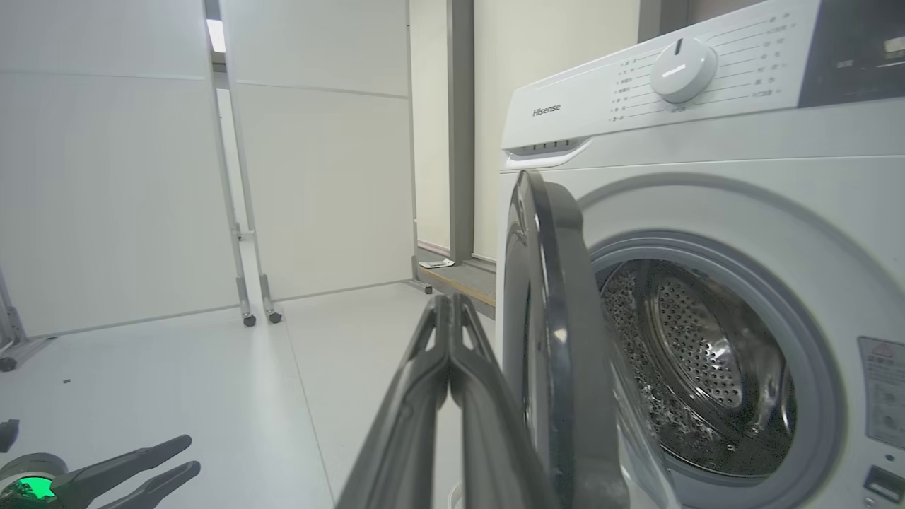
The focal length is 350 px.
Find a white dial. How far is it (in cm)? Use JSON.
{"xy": [683, 69], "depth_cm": 34.2}
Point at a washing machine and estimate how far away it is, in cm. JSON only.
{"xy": [702, 175], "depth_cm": 34.3}
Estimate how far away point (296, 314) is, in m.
1.886
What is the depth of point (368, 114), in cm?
196.1
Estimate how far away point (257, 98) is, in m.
1.694
